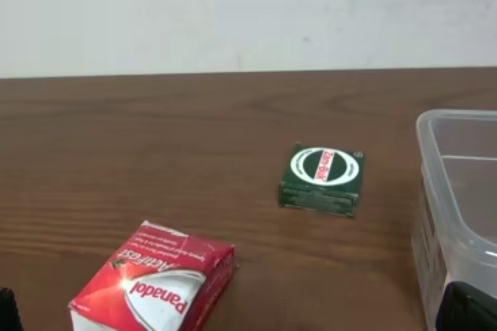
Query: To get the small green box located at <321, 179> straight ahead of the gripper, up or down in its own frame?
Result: You'd move down.
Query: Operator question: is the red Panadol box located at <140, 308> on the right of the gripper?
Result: No
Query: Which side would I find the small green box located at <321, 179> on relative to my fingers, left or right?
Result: Right, judging by the image.
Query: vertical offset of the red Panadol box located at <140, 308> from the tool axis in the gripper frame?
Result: The gripper should go 12.0 cm down.
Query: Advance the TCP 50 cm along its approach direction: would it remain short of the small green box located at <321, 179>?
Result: No
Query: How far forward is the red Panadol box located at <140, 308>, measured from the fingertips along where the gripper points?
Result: 11.6 cm from the fingertips.
